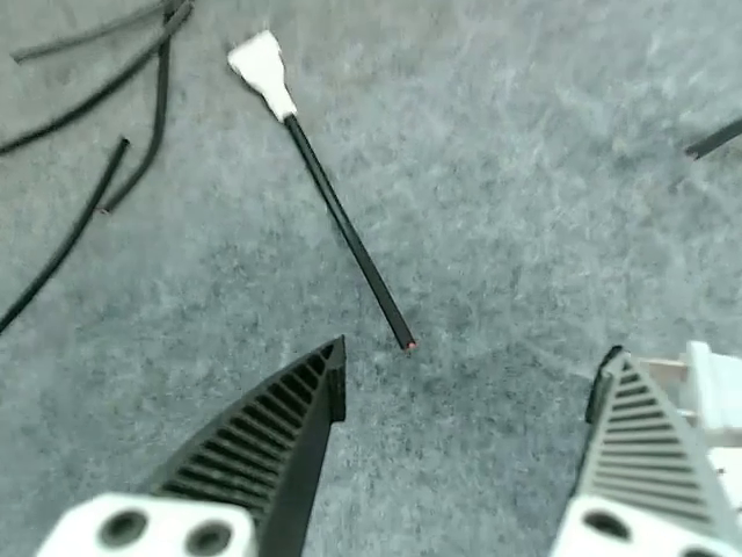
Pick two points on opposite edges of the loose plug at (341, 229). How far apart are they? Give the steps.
Physical size ≈ 15.7 cm
Endpoints: (247, 40), (401, 349)
Apparent size = √((401 - 247)² + (349 - 40)²) = 345 px
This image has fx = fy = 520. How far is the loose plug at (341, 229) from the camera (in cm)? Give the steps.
Depth = focal length × physical size / apparent size = 520 × 15.7 / 345 = 23.7 cm
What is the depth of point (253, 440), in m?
0.094
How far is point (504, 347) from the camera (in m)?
0.200
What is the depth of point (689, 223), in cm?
19.4
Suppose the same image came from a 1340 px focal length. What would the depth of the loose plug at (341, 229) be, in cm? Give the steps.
Depth = focal length × physical size / apparent size = 1340 × 15.7 / 345 = 61.0 cm
